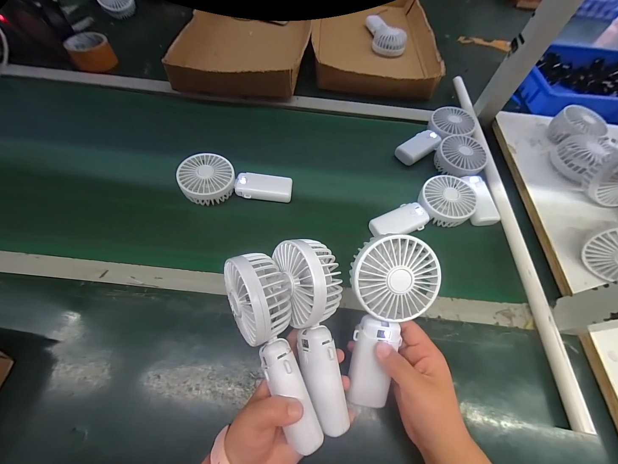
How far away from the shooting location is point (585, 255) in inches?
14.75

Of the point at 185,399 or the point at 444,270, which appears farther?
the point at 444,270

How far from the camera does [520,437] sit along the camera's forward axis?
0.962 feet

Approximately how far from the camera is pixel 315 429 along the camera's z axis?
8.93 inches

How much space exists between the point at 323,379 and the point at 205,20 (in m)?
0.845

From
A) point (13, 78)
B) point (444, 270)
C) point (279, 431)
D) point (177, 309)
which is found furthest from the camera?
point (13, 78)

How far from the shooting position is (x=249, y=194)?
43.8 cm

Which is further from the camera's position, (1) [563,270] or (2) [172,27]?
(2) [172,27]

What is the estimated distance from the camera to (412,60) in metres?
0.689

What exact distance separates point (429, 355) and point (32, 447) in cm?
41.1

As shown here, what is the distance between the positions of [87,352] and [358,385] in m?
0.317

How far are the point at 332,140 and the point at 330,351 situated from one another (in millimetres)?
407

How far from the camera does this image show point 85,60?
595mm

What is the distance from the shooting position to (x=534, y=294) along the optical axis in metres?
0.365

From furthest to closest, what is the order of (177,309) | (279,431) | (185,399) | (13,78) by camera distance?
(13,78), (177,309), (185,399), (279,431)

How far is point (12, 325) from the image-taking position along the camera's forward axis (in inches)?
14.05

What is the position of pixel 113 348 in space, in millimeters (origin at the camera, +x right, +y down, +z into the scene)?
(-238, 141, 316)

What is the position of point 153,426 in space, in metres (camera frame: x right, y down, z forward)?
(-0.173, 0.216, 0.289)

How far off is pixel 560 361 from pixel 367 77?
1.969 feet

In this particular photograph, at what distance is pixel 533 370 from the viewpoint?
337 mm

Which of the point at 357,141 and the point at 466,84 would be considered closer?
the point at 357,141

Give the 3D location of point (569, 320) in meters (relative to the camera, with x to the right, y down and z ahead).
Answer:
(0.335, 0.114, 0.334)

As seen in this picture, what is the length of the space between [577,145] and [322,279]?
544mm
